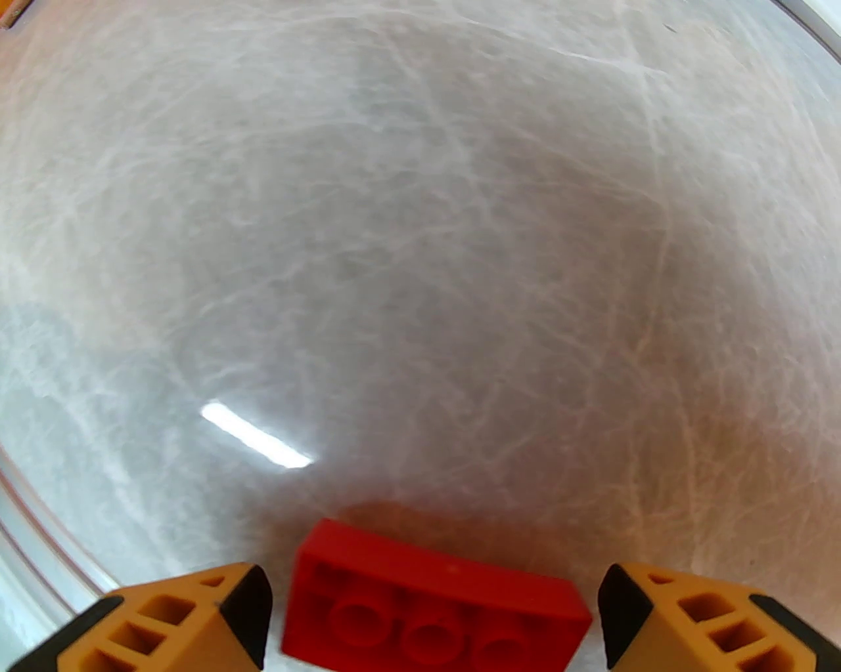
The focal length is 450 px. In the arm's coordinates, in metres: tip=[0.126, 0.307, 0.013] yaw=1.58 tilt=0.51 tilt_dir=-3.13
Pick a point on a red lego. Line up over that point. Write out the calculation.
Red lego: pixel (375, 603)
Going straight down, the gripper lands at: (435, 579)
Gap right in the image ≈ -0.012 m
Gap up in the image ≈ 0.000 m
Image right, in the arm's axes = (cos(yaw), sin(yaw)) = (cos(1.58), sin(1.58)) = (-0.009, 1.000)
Image up, in the arm's axes = (-sin(yaw), cos(yaw)) = (-1.000, -0.009)
Move = gap right × image right + gap up × image up = -0.012 × (-0.009, 1.000) + 0.000 × (-1.000, -0.009) = (0.000, -0.012) m
Goal = tip + move = (0.126, 0.307) + (0.000, -0.012) = (0.126, 0.295) m
Distance to move = √(0.000² + (-0.012)²) = 0.012 m
Lined up already (within 0.02 m)? 0.012 < 0.02, so yes
